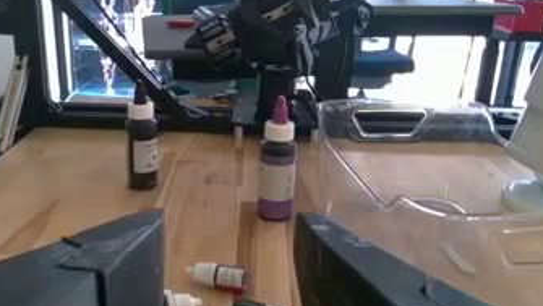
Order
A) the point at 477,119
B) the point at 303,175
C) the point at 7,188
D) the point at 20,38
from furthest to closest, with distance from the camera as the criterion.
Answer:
the point at 477,119, the point at 20,38, the point at 303,175, the point at 7,188

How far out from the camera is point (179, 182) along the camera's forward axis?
60.2cm

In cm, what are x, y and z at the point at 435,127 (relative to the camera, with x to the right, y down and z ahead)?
(23.0, -3.8, 80.1)

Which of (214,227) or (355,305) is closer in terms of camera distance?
(355,305)

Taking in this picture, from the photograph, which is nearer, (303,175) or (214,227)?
(214,227)

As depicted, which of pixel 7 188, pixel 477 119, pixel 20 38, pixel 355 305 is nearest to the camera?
pixel 355 305

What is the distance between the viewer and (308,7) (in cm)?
57.3

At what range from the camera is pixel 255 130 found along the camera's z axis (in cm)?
76.4

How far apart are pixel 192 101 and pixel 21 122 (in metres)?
0.27

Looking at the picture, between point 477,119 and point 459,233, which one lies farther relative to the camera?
point 477,119

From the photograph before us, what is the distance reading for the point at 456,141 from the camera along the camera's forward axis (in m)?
0.78

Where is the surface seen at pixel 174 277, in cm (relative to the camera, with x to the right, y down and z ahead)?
(-8.1, 10.3, 42.9)

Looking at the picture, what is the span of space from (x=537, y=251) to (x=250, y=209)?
0.26m

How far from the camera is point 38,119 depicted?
0.75 meters

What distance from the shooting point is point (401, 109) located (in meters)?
0.84

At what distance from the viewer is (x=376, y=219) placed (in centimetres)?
55.0

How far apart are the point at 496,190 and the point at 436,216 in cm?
12.1

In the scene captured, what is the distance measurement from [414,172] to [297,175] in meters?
0.14

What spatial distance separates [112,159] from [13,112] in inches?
7.17

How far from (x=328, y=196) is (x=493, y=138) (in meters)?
0.32

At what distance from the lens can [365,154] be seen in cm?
71.9

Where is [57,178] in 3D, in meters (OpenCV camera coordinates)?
(-0.253, 0.031, 0.590)

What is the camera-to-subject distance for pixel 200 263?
0.45 m
